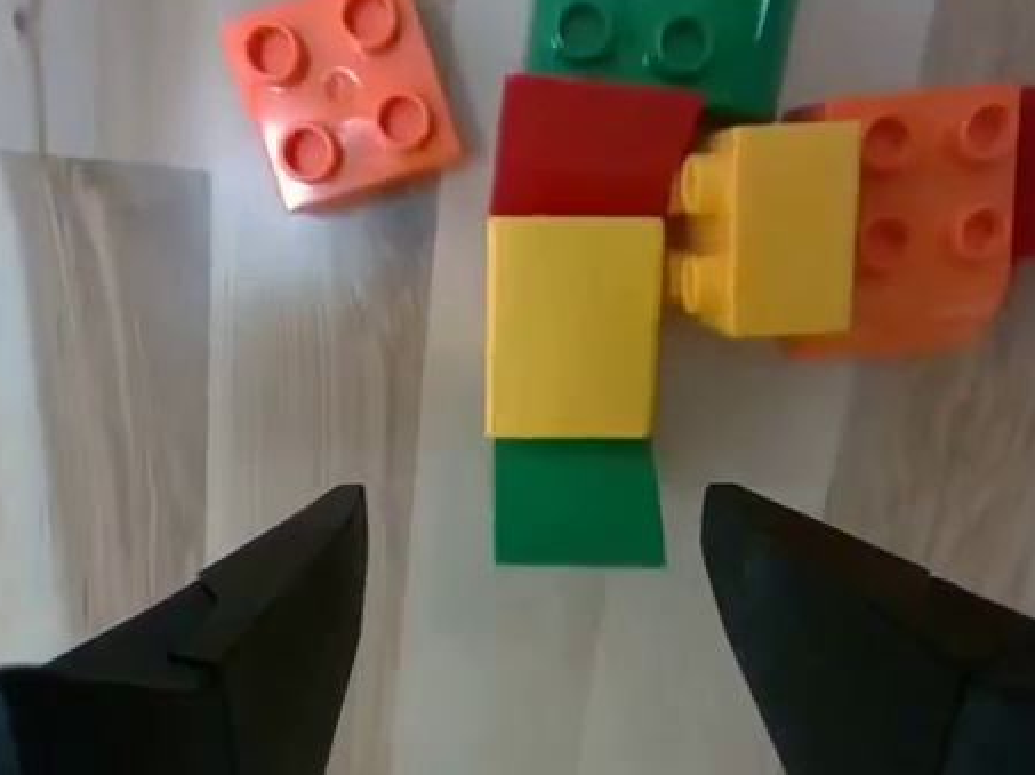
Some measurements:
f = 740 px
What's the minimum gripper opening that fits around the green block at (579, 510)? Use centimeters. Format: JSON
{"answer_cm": 3.0}
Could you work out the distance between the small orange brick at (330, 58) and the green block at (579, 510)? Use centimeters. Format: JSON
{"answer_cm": 8.7}
